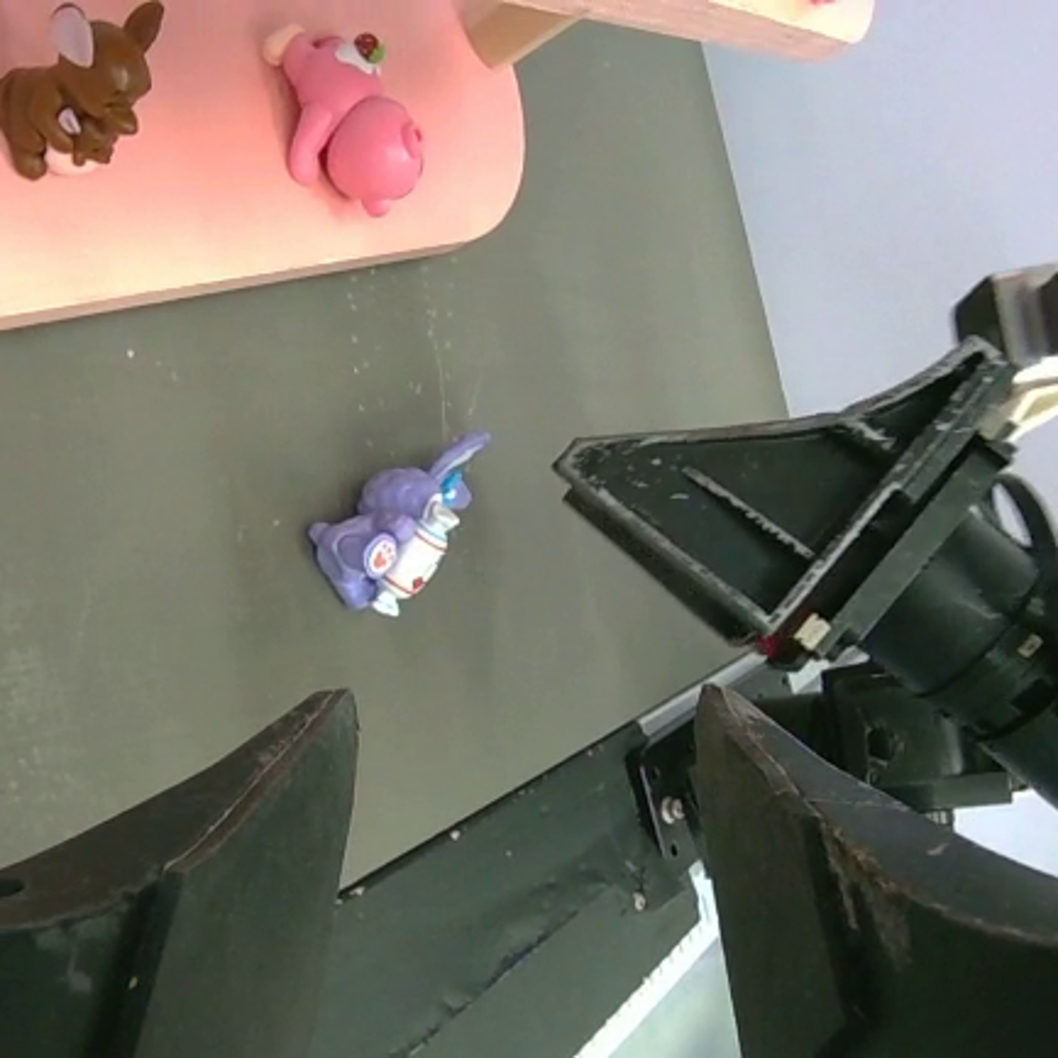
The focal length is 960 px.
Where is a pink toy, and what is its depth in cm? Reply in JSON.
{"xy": [360, 140], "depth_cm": 32.5}
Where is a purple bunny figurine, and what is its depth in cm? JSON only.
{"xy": [382, 555], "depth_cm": 32.8}
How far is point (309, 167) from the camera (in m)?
0.330
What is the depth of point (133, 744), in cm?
28.4
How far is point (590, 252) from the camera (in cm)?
54.1
